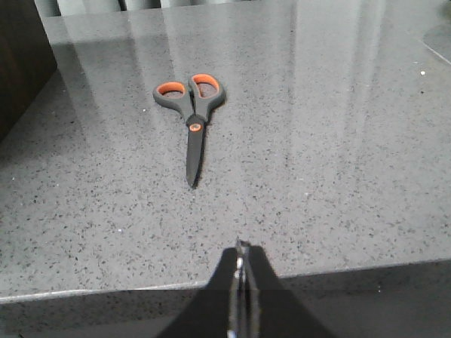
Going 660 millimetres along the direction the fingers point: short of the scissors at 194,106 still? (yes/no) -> No.
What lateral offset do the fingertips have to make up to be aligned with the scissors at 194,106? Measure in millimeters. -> Roughly 50 millimetres left for the scissors at 194,106.
